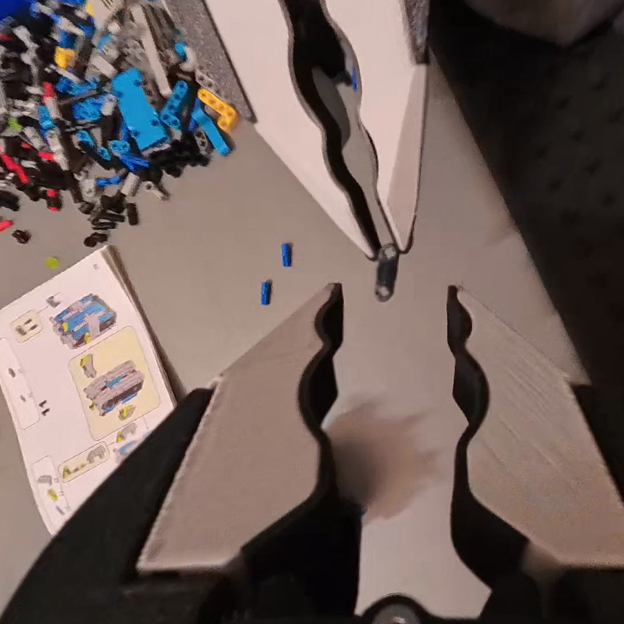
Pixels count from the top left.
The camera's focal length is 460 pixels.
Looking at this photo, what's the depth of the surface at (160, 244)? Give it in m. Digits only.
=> 0.365
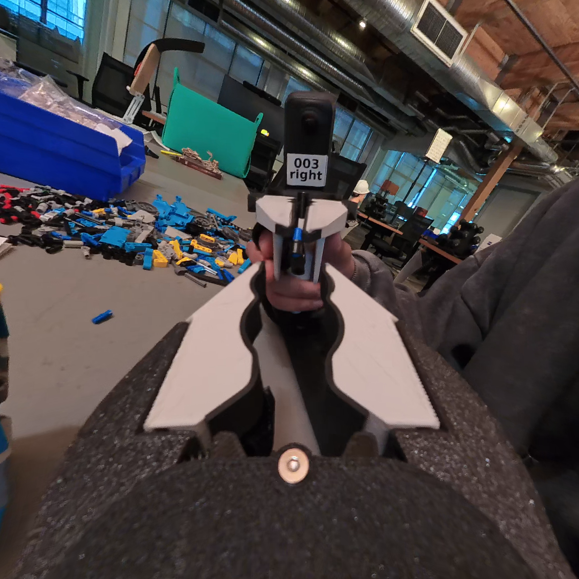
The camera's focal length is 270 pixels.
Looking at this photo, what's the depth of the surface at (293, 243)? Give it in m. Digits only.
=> 0.141
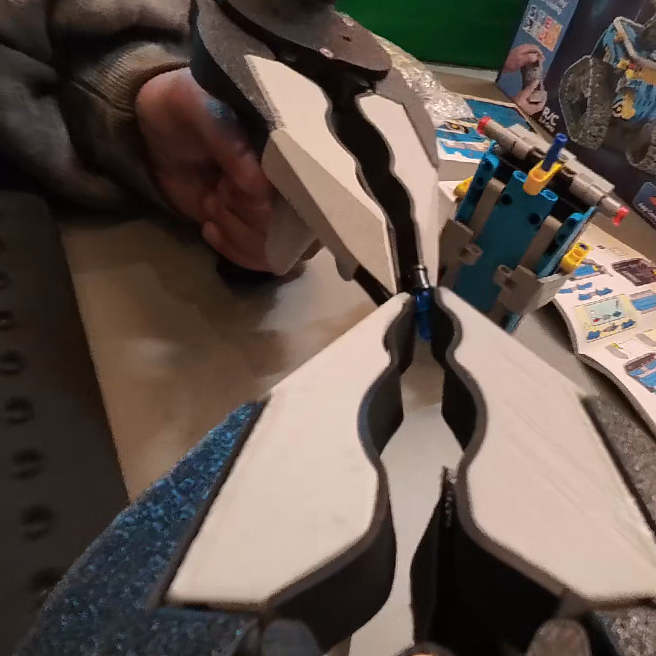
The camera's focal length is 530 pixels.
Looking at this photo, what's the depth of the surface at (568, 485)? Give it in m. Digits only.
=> 0.071
